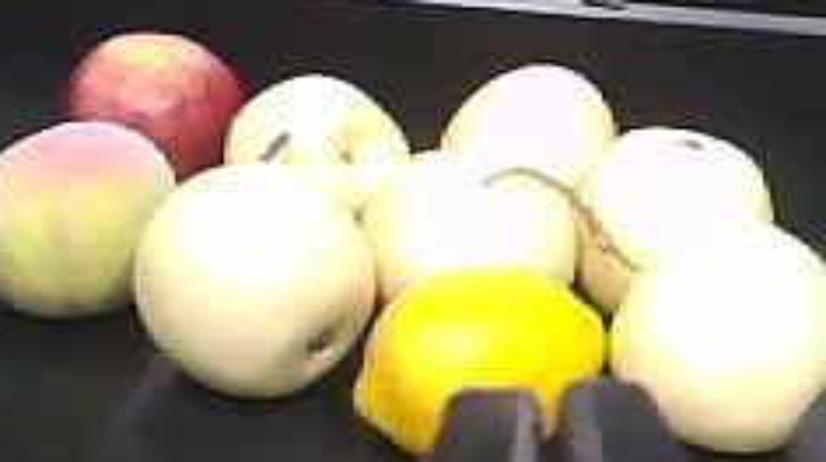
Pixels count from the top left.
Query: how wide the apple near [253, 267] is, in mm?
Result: 84 millimetres
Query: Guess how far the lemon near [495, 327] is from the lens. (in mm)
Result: 586 millimetres
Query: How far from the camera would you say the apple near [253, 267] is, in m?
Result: 0.602 metres
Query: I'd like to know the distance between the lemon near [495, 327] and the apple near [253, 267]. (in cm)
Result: 8.8 centimetres
